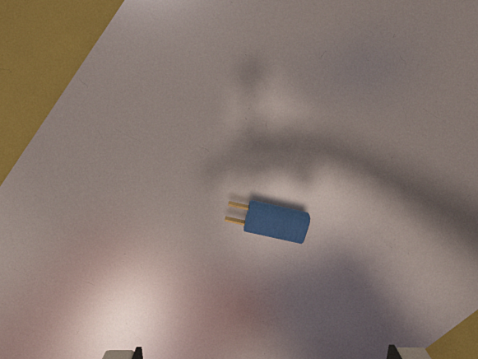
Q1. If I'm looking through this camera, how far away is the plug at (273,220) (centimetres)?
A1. I'd estimate 23.9 centimetres.

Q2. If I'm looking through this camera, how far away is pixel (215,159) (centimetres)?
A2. I'd estimate 24.3 centimetres.

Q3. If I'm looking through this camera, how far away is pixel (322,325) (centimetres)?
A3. I'd estimate 28.3 centimetres.

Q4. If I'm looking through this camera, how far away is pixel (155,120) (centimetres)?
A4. I'd estimate 23.6 centimetres.

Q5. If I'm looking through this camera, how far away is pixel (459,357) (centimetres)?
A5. I'd estimate 29.2 centimetres.

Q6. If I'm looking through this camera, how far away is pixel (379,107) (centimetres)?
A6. I'd estimate 22.7 centimetres.

